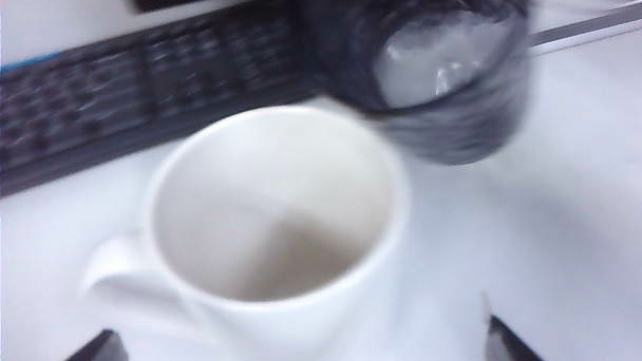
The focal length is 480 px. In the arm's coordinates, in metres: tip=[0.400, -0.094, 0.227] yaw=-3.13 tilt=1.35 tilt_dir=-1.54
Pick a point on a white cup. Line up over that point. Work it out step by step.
White cup: at (276, 213)
Going straight down, the gripper lands: below the image
Gap right in the image ≈ -0.027 m
Gap up in the image ≈ 0.087 m
Image right, in the arm's axes = (cos(yaw), sin(yaw)) = (cos(-3.13), sin(-3.13)) = (-1.000, -0.012)
Image up, in the arm's axes = (-sin(yaw), cos(yaw)) = (0.012, -1.000)
Move = gap right × image right + gap up × image up = -0.027 × (-1.000, -0.012) + 0.087 × (0.012, -1.000) = (0.028, -0.087) m
New position = tip + move = (0.400, -0.094) + (0.028, -0.087) = (0.428, -0.181) m
Length of the move = √(0.028² + (-0.087)²) = 0.091 m
Lined up to begin with (within 0.02 m)? 0.091 ≥ 0.02, so no
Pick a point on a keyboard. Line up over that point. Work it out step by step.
Keyboard: at (92, 103)
Going straight down, the gripper lands: below the image
Gap right in the image ≈ -0.185 m
Gap up in the image ≈ 0.230 m
Image right, in the arm's axes = (cos(yaw), sin(yaw)) = (cos(-3.13), sin(-3.13)) = (-1.000, -0.012)
Image up, in the arm's axes = (-sin(yaw), cos(yaw)) = (0.012, -1.000)
Move = gap right × image right + gap up × image up = -0.185 × (-1.000, -0.012) + 0.230 × (0.012, -1.000) = (0.188, -0.228) m
New position = tip + move = (0.400, -0.094) + (0.188, -0.228) = (0.588, -0.322) m
Length of the move = √(0.188² + (-0.228)²) = 0.296 m
Lined up to begin with (within 0.02 m)? 0.296 ≥ 0.02, so no
